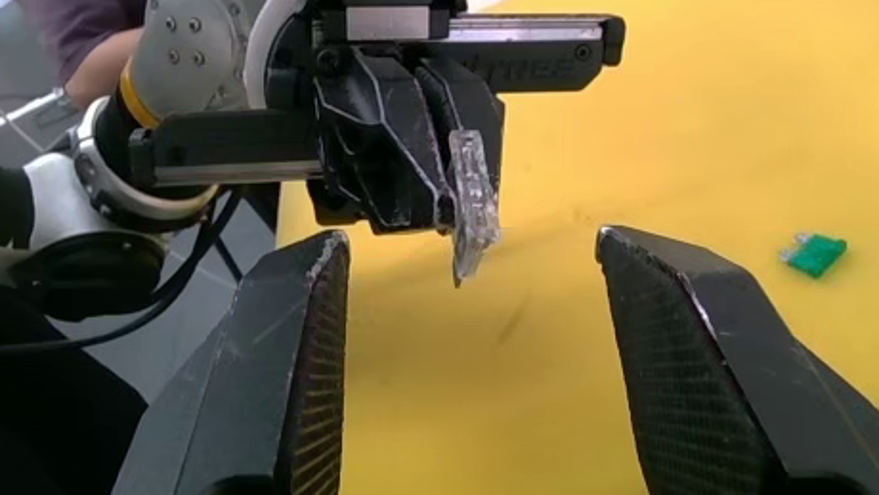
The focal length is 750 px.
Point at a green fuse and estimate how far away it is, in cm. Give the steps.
Pixel: (814, 251)
Opposite edges: (798, 235), (832, 269)
Span in the image = sqrt((832 - 798)^2 + (269 - 235)^2) = 48 px
Real span ≈ 1.8 cm
Distance from the camera = focal length * real span / span in the image = 750 * 1.8 / 48 = 28.1 cm
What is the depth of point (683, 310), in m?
0.07
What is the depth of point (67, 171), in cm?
34.4
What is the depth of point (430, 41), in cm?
17.6
